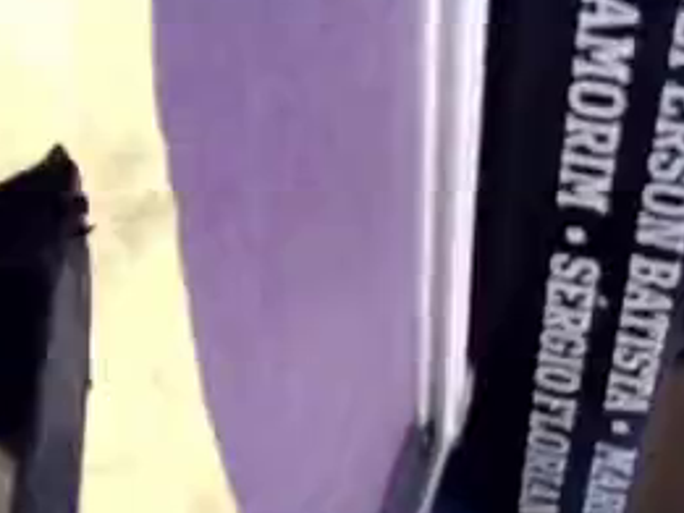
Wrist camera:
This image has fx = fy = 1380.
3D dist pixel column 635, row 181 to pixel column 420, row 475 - 21.9 cm
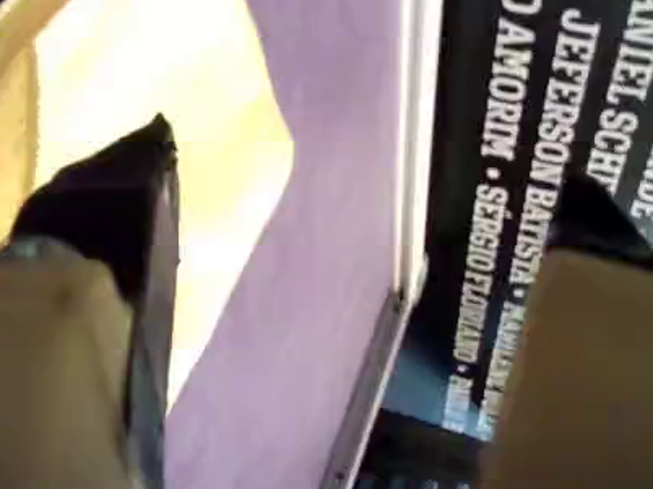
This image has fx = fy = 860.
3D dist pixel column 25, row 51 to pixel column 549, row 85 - 56.9 cm
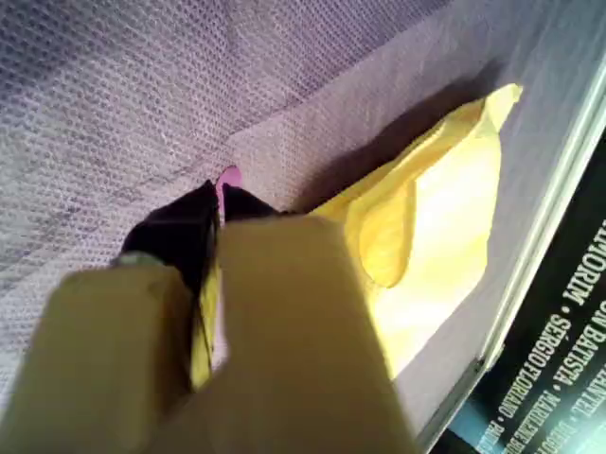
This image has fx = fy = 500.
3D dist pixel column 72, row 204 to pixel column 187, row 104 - 3.0 cm
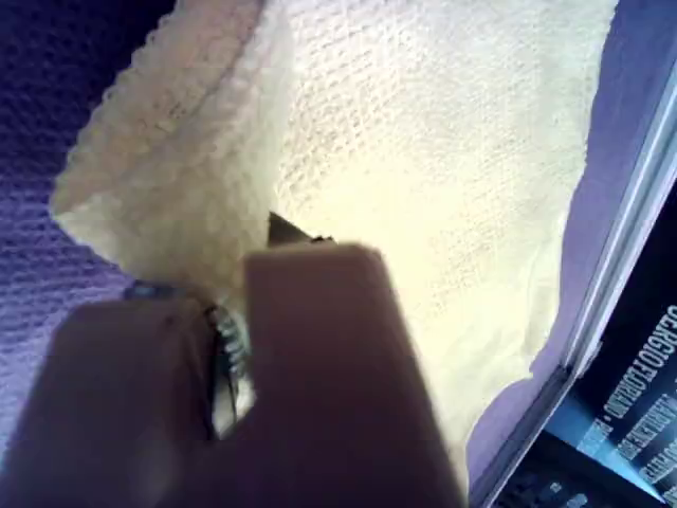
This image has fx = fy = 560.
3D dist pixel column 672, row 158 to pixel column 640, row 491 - 78.2 cm
